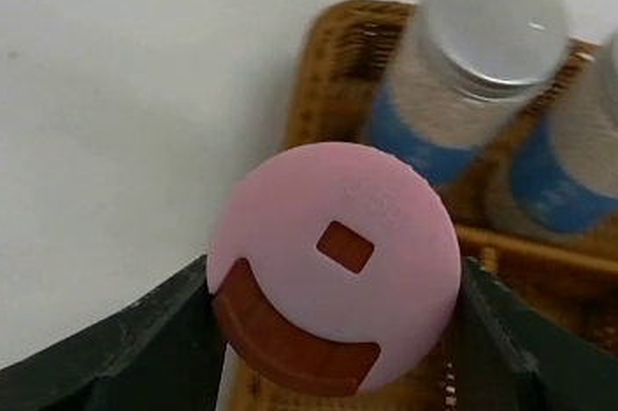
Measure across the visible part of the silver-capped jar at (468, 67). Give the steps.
Physical span ≈ 5.5 cm
Opposite edges: (406, 28), (524, 103)
Apparent span = sqrt((524 - 406)^2 + (103 - 28)^2) = 140 px
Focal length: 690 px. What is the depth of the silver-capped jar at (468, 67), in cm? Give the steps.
Distance = focal length * physical span / apparent span = 690 * 5.5 / 140 = 27.1 cm
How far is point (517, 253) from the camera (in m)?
0.330
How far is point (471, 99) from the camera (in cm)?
26.3
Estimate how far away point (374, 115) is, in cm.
32.7
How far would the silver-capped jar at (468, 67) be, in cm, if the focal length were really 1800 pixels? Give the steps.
Distance = focal length * physical span / apparent span = 1800 * 5.5 / 140 = 70.7 cm
